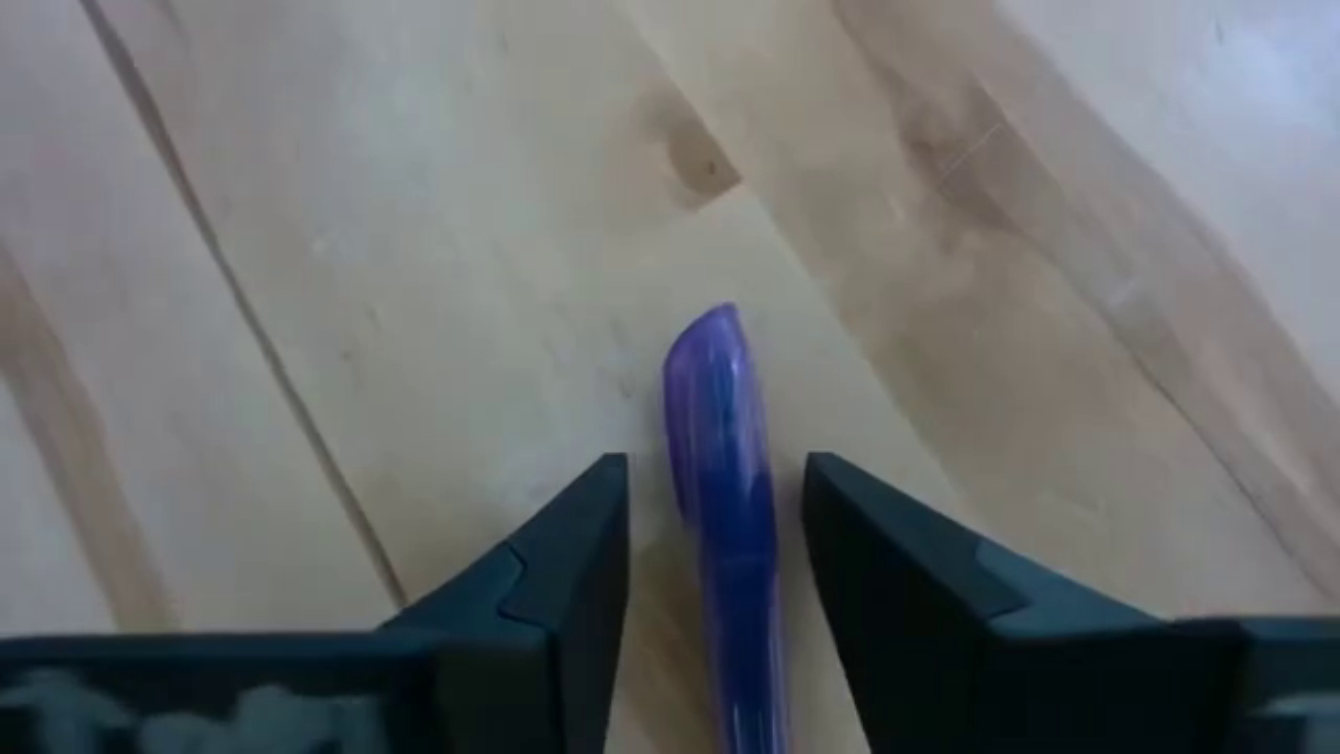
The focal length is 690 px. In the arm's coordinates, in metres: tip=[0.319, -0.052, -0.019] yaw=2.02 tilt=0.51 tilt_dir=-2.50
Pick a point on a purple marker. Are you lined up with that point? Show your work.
Purple marker: at (725, 503)
Going straight down, the gripper lands at: (731, 487)
Offset right in the picture ~ 0.000 m
Offset up in the picture ~ -0.002 m
Picture right, in the arm's axes = (cos(yaw), sin(yaw)) = (cos(2.02), sin(2.02)) = (-0.434, 0.901)
Picture up, in the arm's axes = (-sin(yaw), cos(yaw)) = (-0.901, -0.434)
Move = offset right * picture right + offset up * picture up = 0.000 * (-0.434, 0.901) + (-0.002) * (-0.901, -0.434) = (0.002, 0.001) m
New position = tip + move = (0.319, -0.052) + (0.002, 0.001) = (0.321, -0.051) m
Length of the move = sqrt(0.002**2 + 0.001**2) = 0.002 m
Lined up (within 0.02 m)? 0.002 < 0.02, so yes
